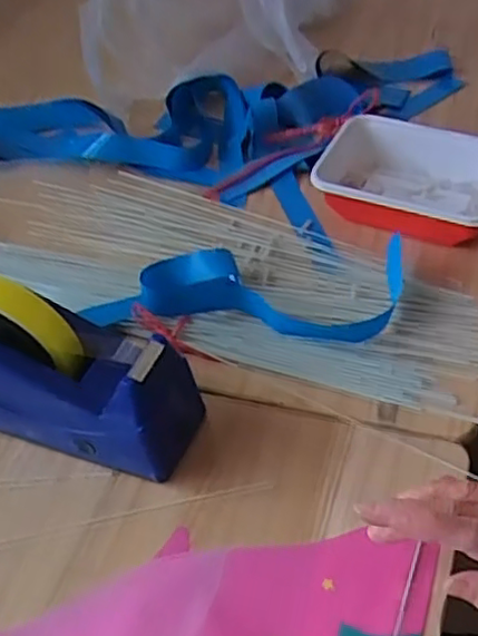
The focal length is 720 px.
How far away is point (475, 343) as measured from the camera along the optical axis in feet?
1.795

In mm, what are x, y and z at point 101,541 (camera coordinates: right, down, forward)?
(-92, 151, 481)

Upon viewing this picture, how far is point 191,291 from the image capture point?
60.6 centimetres

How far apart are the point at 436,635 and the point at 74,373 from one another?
285 mm

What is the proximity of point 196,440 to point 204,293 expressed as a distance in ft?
0.437

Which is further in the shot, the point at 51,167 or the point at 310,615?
the point at 51,167

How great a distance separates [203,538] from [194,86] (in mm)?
535

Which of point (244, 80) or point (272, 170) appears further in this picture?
point (244, 80)

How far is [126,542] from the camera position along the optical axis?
47.8 centimetres

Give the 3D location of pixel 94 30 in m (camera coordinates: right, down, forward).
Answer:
(-0.143, -0.287, 0.800)

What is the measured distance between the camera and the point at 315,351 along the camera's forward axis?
1.810ft

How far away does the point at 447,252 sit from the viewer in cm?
64.5

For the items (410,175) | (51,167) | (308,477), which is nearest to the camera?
(308,477)

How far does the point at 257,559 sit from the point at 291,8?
0.693 metres

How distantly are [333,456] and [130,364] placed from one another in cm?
15.8

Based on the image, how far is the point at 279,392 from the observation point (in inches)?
21.27

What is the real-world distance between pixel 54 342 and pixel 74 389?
3.5cm

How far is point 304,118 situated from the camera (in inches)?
29.80

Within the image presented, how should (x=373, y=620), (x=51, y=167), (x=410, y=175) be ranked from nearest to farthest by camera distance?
(x=373, y=620) → (x=410, y=175) → (x=51, y=167)

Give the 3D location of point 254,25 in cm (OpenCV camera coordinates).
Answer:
(2.0, -30.4, 80.5)

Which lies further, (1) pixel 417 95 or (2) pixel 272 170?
(1) pixel 417 95

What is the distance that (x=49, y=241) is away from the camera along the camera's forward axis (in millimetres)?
697

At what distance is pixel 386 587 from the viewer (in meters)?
0.424
